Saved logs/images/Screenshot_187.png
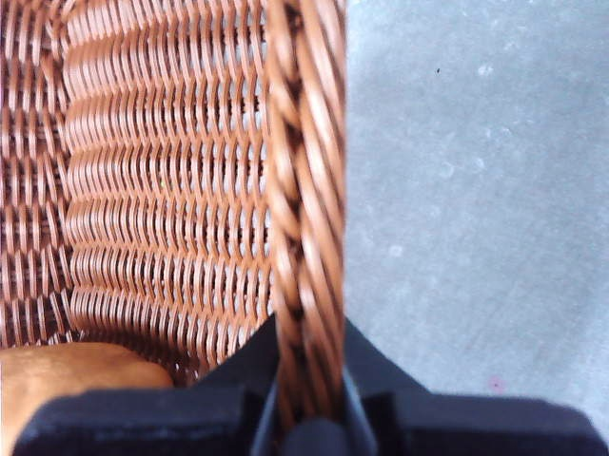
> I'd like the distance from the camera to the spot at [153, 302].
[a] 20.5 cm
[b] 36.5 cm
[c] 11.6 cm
a
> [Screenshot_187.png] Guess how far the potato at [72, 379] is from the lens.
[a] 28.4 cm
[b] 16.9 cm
b
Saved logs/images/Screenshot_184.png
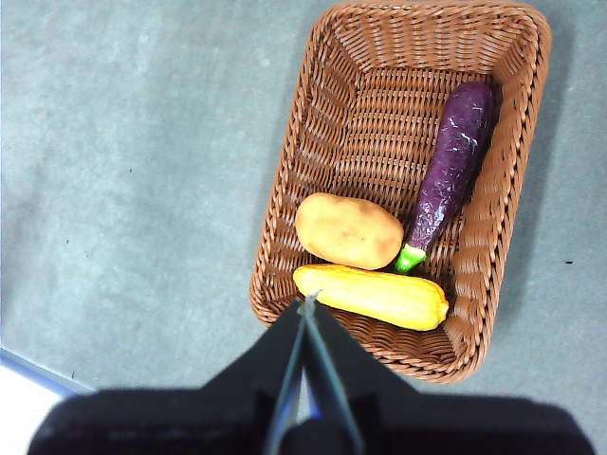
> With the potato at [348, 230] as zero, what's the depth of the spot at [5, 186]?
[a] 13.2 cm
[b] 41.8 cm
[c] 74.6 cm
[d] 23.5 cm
d
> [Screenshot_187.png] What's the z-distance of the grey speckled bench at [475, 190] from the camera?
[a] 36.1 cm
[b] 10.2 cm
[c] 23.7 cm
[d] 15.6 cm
a
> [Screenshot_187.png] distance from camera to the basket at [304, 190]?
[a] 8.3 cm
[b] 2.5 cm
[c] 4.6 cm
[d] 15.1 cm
a
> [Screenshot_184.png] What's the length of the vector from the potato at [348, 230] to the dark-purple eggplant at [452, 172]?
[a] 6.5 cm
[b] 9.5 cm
b
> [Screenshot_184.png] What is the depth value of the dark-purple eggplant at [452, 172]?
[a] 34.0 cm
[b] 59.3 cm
a
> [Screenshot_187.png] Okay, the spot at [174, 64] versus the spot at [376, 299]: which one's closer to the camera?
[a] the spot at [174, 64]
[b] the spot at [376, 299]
a
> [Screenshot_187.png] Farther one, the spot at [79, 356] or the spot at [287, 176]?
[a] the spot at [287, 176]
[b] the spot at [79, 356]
b
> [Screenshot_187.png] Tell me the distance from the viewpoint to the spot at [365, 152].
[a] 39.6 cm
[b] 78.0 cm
a
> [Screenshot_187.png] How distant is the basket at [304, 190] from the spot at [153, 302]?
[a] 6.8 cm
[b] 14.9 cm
b
